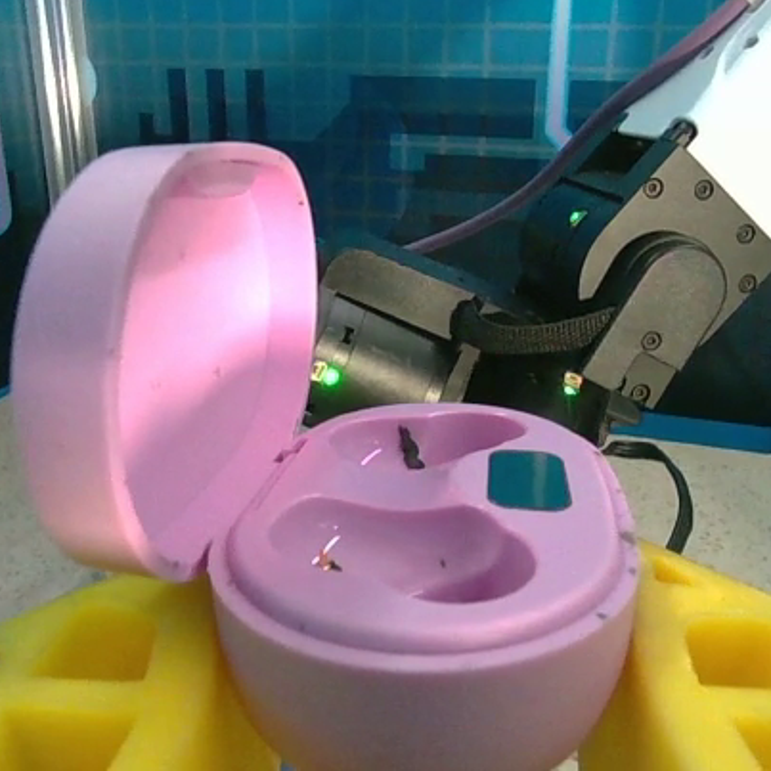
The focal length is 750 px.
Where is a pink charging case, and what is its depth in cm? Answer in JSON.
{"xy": [416, 618], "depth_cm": 5.4}
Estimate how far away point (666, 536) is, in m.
0.500
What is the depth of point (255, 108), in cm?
73.2
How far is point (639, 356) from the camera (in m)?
0.234
